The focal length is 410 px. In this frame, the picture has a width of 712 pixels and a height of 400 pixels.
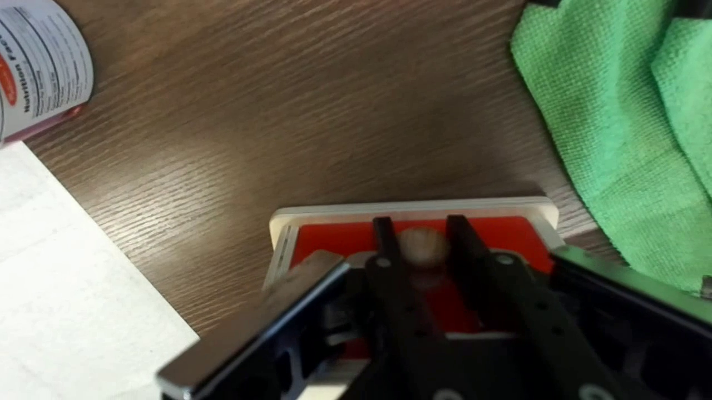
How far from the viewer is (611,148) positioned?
19.0 centimetres

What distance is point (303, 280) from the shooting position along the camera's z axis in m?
0.12

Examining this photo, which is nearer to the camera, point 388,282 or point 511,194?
point 388,282

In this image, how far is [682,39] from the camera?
16.2 centimetres

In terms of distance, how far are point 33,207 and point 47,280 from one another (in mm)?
267

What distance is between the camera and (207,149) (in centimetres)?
21.3

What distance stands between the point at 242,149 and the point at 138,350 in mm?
1481

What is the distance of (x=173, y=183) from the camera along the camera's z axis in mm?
224

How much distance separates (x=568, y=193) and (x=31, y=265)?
59.20 inches

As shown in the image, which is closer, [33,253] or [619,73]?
[619,73]

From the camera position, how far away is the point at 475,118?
0.20m

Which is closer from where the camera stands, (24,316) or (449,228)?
(449,228)

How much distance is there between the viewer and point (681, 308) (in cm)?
9.8

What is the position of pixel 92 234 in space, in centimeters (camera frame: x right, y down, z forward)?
(-75.8, 9.5, 116.8)

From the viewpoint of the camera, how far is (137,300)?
50.83 inches

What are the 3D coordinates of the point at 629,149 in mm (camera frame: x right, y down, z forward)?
(129, -25, 194)

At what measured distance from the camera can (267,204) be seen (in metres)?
0.23

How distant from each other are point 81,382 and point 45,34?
1751mm

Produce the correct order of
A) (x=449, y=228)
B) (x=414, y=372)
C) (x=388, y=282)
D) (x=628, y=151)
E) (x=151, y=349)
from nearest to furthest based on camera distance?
(x=414, y=372) → (x=388, y=282) → (x=449, y=228) → (x=628, y=151) → (x=151, y=349)

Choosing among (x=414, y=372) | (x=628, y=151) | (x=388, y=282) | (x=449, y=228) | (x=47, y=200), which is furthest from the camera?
(x=47, y=200)

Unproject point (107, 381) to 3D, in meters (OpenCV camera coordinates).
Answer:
(-0.911, 0.660, 1.486)

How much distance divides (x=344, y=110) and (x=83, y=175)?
0.15 m
